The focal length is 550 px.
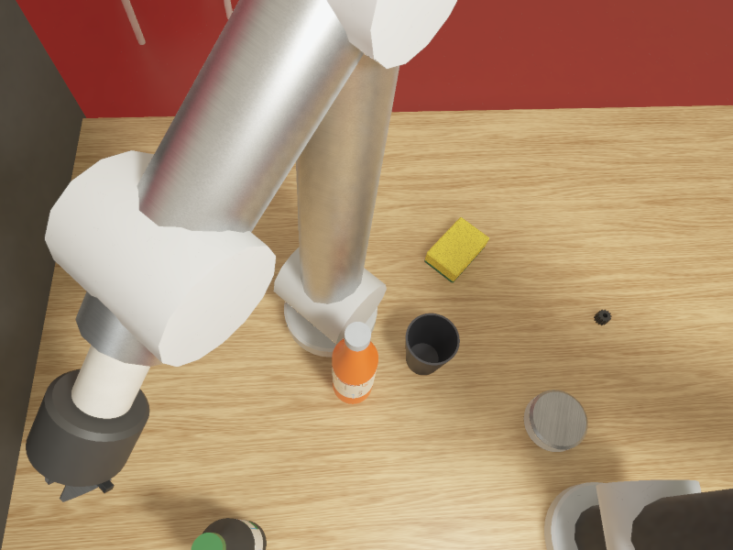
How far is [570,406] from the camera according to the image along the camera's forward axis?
2.614ft

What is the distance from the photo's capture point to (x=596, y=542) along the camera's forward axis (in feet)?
2.18

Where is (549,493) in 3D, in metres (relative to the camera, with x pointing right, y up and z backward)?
(0.259, -0.310, -0.778)

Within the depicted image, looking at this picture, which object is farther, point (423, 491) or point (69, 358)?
point (69, 358)

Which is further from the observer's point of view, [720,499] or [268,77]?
[720,499]

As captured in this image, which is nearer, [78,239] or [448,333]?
[78,239]

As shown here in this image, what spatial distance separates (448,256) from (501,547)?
0.43 metres

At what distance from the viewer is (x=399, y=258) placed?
0.93 metres

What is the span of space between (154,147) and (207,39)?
1.50m

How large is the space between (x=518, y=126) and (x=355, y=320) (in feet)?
1.82

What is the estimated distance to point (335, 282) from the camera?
67.9 cm

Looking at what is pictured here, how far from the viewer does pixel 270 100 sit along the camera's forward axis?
1.108 feet

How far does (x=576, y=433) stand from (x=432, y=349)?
0.24 metres

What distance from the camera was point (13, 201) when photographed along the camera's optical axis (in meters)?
0.78

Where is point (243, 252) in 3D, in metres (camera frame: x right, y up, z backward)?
(-0.083, 0.015, -0.369)

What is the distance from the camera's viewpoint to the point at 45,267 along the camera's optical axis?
0.86m

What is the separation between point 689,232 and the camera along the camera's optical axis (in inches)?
38.43

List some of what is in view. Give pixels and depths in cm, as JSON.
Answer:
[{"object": "gear", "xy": [602, 317], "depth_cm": 87.7}, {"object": "cup", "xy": [431, 343], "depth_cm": 85.2}, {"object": "can", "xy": [555, 421], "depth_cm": 78.7}, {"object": "sponge", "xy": [456, 249], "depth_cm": 90.0}]
